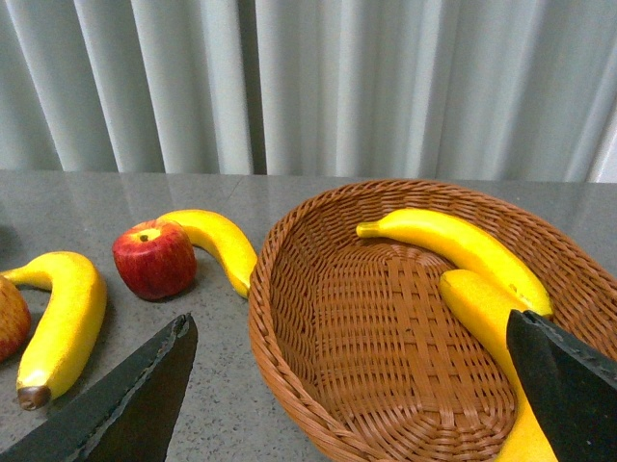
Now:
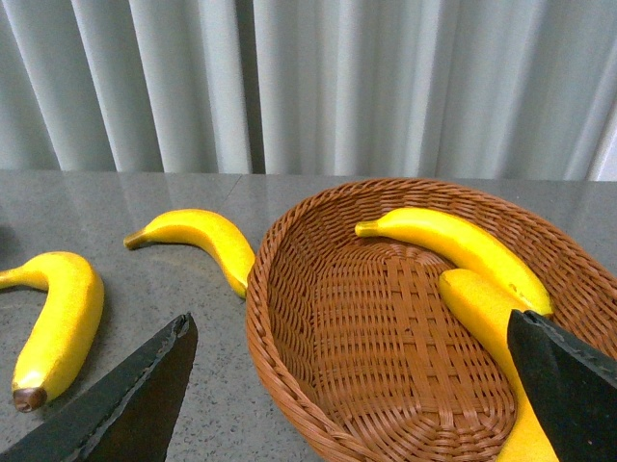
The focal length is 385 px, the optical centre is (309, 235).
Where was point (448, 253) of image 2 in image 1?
[449, 254]
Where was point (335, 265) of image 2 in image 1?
[336, 265]
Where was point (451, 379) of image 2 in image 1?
[452, 379]
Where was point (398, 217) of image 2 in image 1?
[399, 217]
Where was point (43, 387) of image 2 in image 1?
[48, 385]
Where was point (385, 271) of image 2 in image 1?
[386, 272]
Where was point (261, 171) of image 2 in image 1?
[263, 172]
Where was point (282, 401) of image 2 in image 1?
[285, 399]
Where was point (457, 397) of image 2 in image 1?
[457, 396]
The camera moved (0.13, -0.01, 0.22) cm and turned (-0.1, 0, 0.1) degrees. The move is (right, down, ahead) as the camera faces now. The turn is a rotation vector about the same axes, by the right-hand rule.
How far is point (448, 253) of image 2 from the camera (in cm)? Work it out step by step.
Same point in image 1: (449, 254)
Lens distortion: small
With the camera's turn undone = (449, 254) rotated by (0.1, 0, -0.1) degrees = (449, 253)
Shift in x = 449 − 448 = 1 px, too small to triangulate
Estimated depth ≈ 35.8 cm
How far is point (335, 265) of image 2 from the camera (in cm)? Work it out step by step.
Same point in image 1: (336, 265)
Lens distortion: small
With the camera's turn undone = (336, 265) rotated by (0.1, 0, -0.1) degrees = (336, 264)
Shift in x = 336 − 335 = 1 px, too small to triangulate
Estimated depth ≈ 37.1 cm
